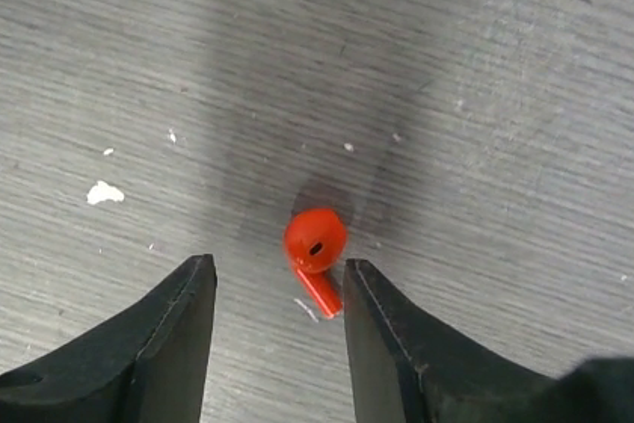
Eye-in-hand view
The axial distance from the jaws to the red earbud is 0.006 metres.
